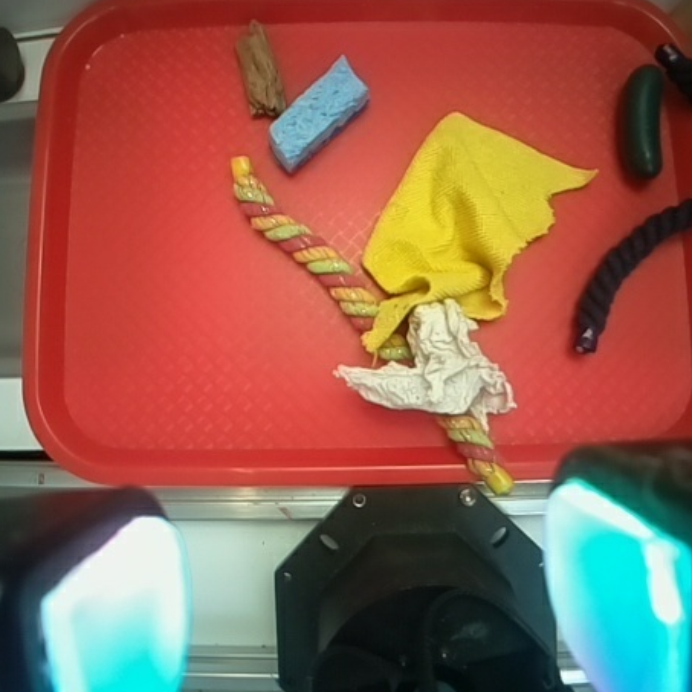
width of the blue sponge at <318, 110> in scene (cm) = 3
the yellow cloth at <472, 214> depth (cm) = 27
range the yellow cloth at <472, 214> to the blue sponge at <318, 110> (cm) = 11
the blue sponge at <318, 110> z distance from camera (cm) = 28
